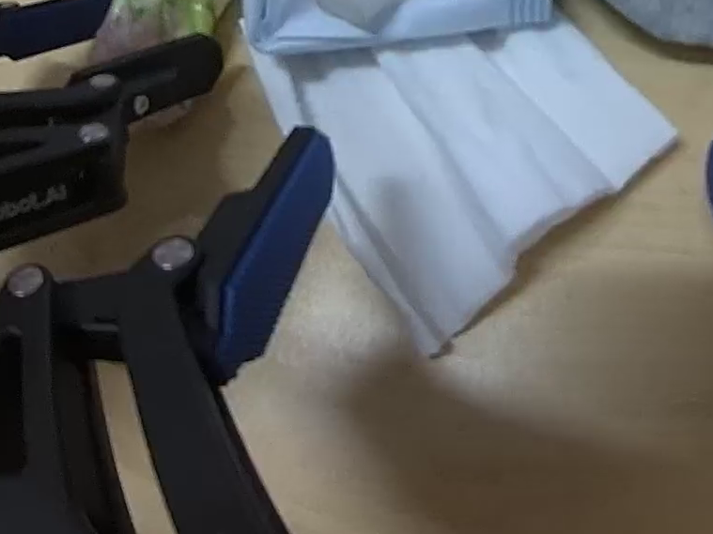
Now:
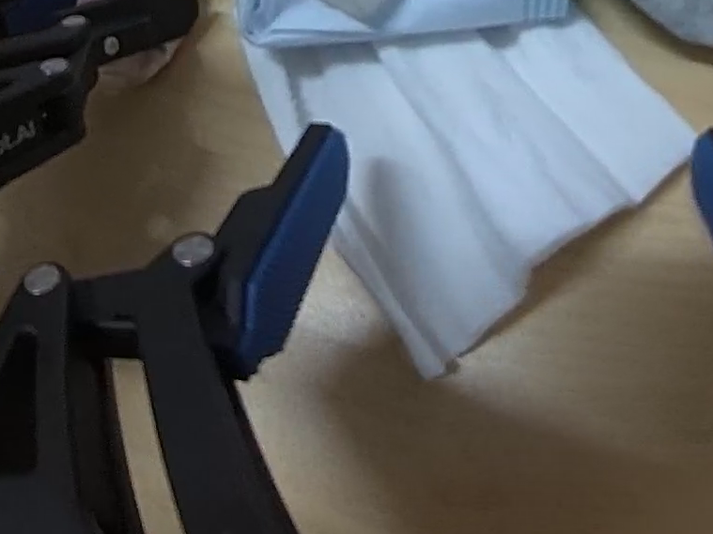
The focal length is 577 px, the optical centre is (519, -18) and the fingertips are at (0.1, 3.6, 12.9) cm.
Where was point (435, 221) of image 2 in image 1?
[434, 213]
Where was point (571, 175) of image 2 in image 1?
[557, 165]
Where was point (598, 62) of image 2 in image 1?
[581, 61]
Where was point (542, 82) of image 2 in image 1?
[529, 81]
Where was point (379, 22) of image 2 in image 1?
[377, 28]
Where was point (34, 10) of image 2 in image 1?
[33, 27]
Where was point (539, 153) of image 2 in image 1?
[528, 147]
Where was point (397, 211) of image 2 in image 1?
[400, 207]
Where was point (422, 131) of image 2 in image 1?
[419, 130]
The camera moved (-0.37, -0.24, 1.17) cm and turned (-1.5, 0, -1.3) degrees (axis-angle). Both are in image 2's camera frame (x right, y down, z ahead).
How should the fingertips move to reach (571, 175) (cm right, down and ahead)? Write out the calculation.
Same point in image 1: (557, 165)
Lens distortion: small
Without the rotation = (557, 165) rotated by (1.5, 0, 1.3) degrees = (553, 149)
Disparity in y = 149 - 175 = -26 px
Pixels from centre = 149 - (-18) = 167 px
Depth = (focal length * move down - pixels from centre * move ahead) / disparity = (577 * (-0.24) - 167 * 1.17) / (-26) = (-138.48 - 195.39) / (-26) = -333.87 / (-26) = 12.8 cm
Right of the camera: about 1.2 cm
Down from the camera: about 4.5 cm
From the fingertips = (right, down, depth) - fingertips = (1.2, 4.5, 12.8) - (0.1, 3.6, 12.9) = (1.1, 0.9, -0.1) cm
Between the fingers? yes
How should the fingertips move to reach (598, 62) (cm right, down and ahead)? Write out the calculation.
Same point in image 1: (581, 61)
Lens distortion: small
Without the rotation = (581, 61) rotated by (1.5, 0, 1.3) degrees = (579, 47)
Disparity in x = 579 - 598 = -19 px
Pixels from centre = 579 - 519 = 60 px
Depth = (focal length * move right - pixels from centre * move ahead) / disparity = (577 * (-0.37) - 60 * 1.17) / (-19) = (-213.49 - 70.2) / (-19) = -283.69 / (-19) = 14.9 cm
Right of the camera = (x - centre x) * depth / focal length = (598 - 519) * 14.9 / 577 = 2.0 cm
Down from the camera = (y - centre y) * depth / focal length = (62 - (-18)) * 14.9 / 577 = 2.1 cm
From the fingertips = (right, down, depth) - fingertips = (2.0, 2.1, 14.9) - (0.1, 3.6, 12.9) = (1.9, -1.5, 2.0) cm
Between the fingers? no
